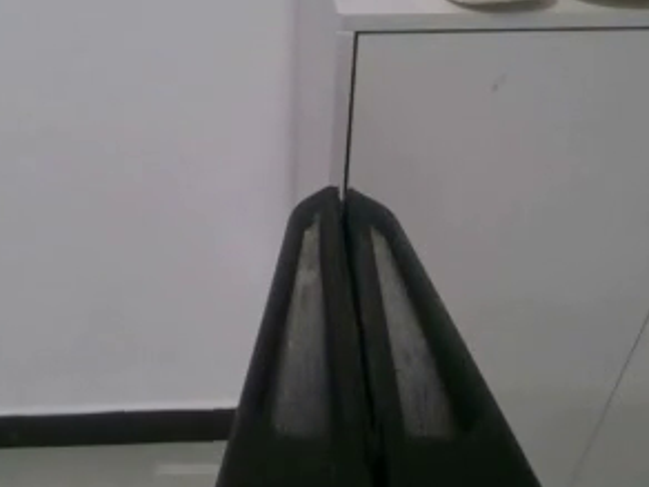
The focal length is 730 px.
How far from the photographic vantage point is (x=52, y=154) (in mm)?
650

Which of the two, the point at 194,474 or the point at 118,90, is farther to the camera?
the point at 194,474

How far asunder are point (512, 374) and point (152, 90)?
14.90 inches

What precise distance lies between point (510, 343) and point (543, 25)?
0.235 m

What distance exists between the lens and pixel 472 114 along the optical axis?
0.391 meters

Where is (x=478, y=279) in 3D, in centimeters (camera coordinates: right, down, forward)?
(9.8, 2.3, 47.2)

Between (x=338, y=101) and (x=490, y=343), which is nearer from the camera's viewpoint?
(x=338, y=101)

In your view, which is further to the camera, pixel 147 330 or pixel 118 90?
pixel 147 330

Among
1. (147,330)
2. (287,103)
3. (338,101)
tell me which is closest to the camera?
(338,101)

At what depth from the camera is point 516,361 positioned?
20.94 inches

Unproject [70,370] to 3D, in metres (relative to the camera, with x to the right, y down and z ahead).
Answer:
(-0.297, 0.147, 0.825)

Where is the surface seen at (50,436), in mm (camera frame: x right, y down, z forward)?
(-340, 239, 874)

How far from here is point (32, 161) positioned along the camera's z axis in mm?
651

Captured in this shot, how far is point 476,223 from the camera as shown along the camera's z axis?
44.1 cm

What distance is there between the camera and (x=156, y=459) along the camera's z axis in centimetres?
88.9

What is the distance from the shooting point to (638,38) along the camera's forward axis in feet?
1.250

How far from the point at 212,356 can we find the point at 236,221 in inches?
7.82

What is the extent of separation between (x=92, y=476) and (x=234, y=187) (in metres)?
0.427

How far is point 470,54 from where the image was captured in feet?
1.208

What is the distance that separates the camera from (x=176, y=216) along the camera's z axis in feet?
2.319

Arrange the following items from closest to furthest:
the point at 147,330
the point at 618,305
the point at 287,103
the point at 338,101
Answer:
the point at 338,101 → the point at 618,305 → the point at 287,103 → the point at 147,330

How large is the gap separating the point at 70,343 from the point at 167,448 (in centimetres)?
19.9

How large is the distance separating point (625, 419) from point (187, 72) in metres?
0.462
